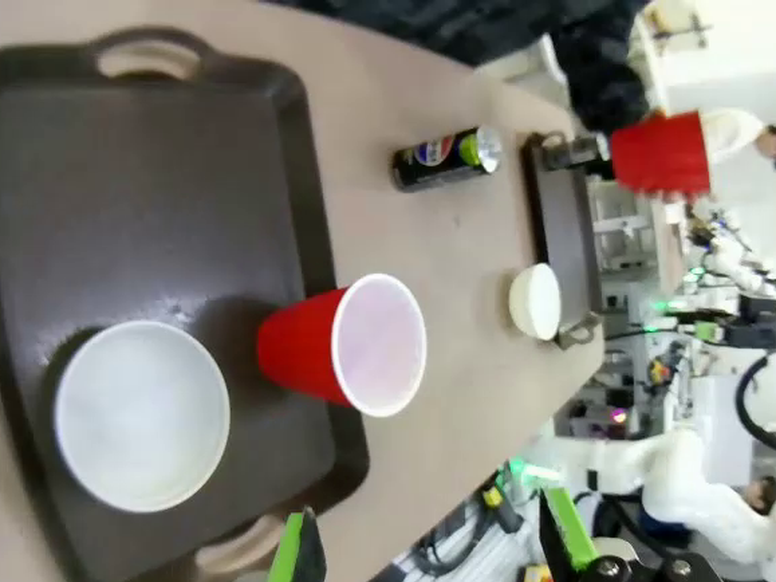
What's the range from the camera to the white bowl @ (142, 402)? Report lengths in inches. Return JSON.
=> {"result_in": 11.5}
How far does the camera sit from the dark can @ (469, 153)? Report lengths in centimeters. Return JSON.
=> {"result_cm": 44.9}
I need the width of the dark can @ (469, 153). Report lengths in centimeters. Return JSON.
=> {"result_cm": 4.6}
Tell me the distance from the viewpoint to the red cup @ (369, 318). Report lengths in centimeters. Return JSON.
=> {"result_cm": 37.9}
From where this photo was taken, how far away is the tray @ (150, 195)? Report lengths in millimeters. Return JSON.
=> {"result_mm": 304}
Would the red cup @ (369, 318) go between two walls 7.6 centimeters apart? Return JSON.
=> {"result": false}
